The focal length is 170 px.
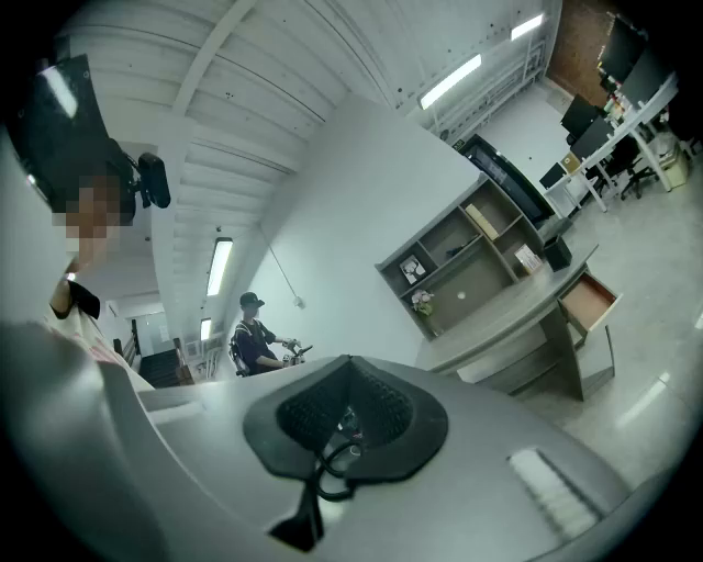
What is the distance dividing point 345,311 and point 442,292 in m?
0.816

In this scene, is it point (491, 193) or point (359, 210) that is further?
point (359, 210)

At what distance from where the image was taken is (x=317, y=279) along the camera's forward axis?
1590 millimetres

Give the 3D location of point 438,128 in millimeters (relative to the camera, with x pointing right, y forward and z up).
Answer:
(1399, 1967, 2313)

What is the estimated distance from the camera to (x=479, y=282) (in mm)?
874

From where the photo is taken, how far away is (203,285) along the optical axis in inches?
88.99

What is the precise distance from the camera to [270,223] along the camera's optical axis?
1.944m

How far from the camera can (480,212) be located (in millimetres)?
835

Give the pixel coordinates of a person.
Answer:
(258,339)

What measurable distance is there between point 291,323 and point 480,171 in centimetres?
226.1

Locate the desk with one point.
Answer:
[516, 308]

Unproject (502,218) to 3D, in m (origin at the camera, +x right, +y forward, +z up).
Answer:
(0.912, 0.769, 0.328)

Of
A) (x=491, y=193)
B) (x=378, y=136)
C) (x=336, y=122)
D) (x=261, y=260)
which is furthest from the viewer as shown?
(x=261, y=260)

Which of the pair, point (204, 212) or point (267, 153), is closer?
point (267, 153)

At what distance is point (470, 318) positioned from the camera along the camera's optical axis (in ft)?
2.619

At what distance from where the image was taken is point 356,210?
1.298 metres

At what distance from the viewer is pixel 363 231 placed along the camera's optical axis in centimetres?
128.6

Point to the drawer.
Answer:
(593, 300)

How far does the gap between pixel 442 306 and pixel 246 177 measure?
2.182 m

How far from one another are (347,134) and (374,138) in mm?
304
